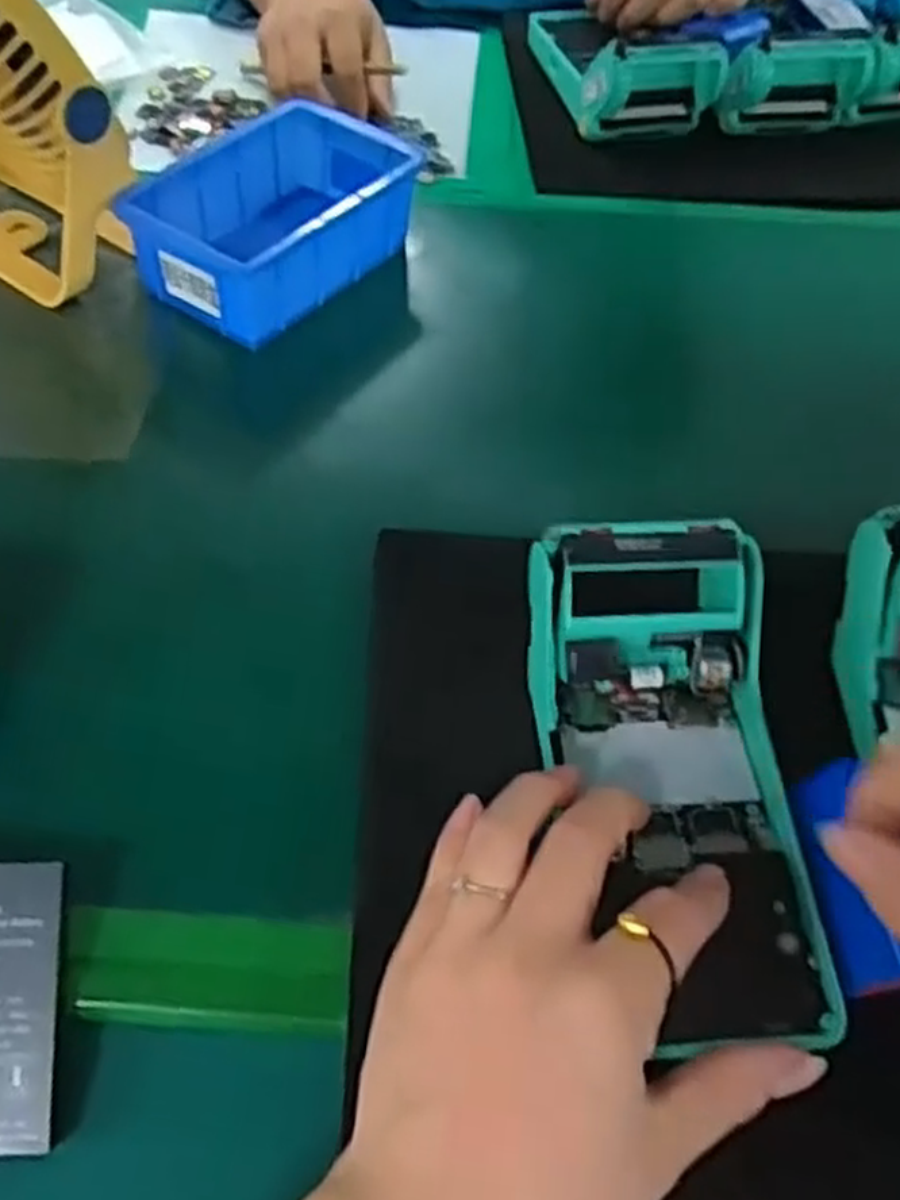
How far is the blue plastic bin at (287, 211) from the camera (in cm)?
55.9
